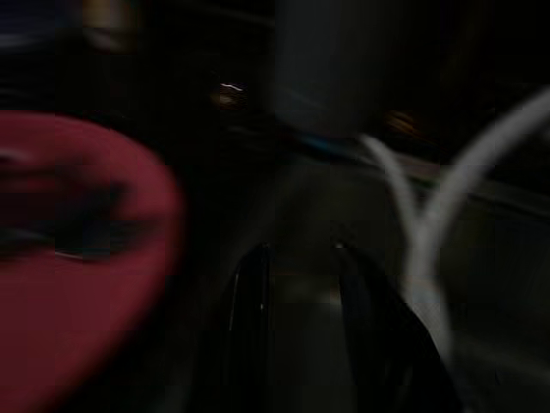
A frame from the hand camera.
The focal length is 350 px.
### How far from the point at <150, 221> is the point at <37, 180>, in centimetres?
Somewhere around 7.5 cm.

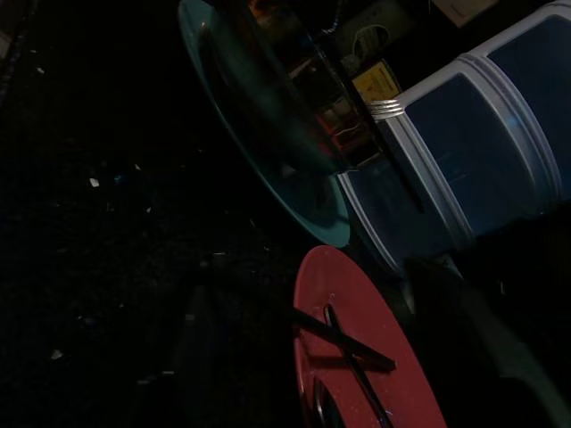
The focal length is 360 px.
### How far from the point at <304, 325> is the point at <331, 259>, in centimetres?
Somewhere around 8.0 cm.

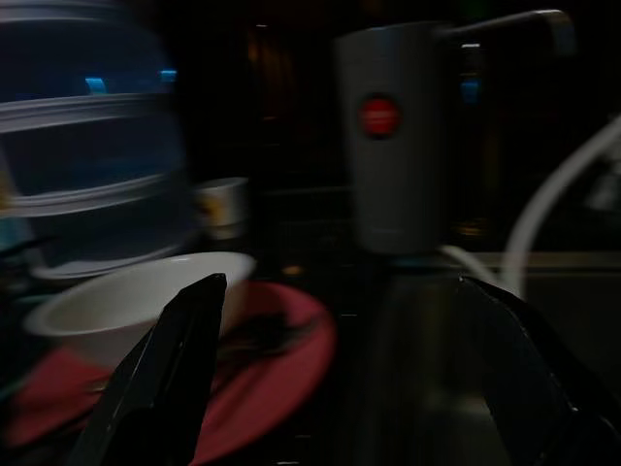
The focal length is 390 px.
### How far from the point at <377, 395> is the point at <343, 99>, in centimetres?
Somewhere around 31.5 cm.

